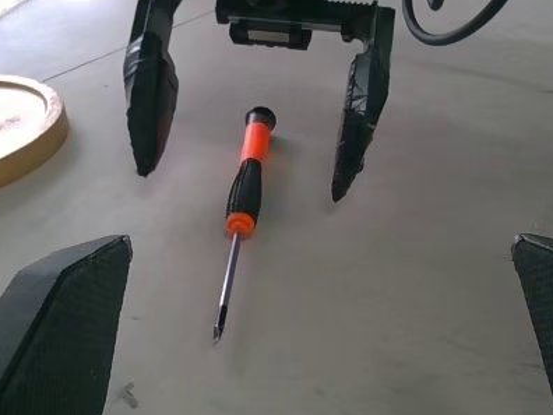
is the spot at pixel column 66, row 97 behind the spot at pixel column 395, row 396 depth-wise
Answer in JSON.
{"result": true}
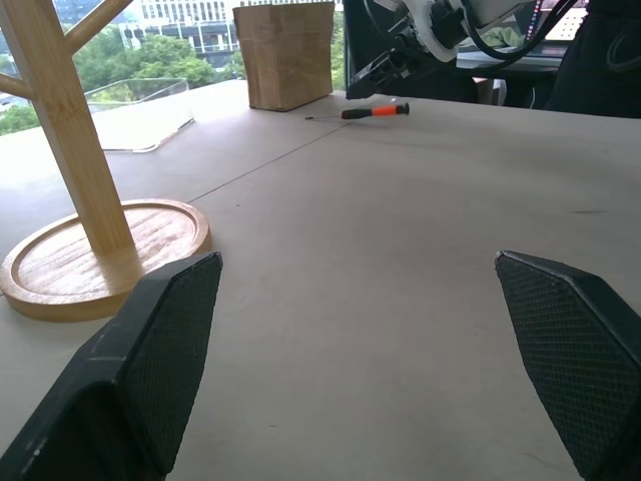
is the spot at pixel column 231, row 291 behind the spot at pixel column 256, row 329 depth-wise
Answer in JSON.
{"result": true}
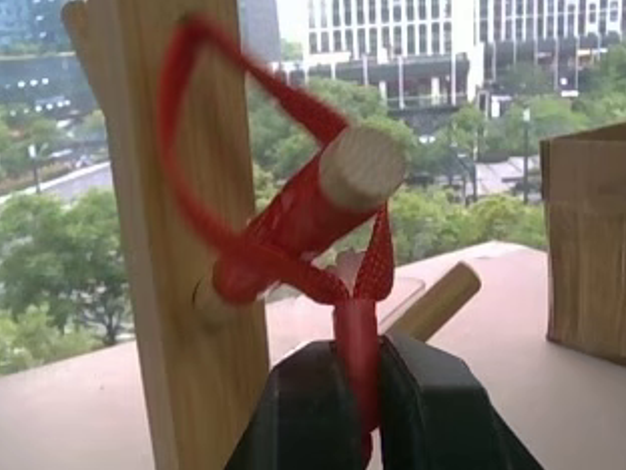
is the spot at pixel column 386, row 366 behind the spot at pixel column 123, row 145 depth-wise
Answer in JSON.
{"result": false}
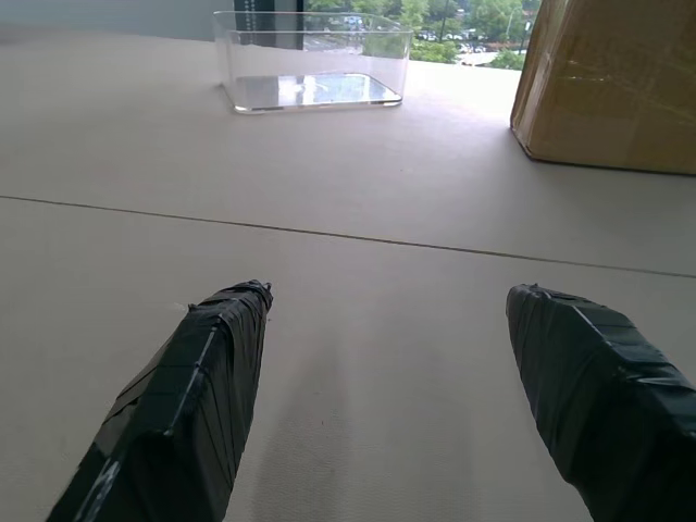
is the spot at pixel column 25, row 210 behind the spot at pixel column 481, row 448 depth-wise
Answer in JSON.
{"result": true}
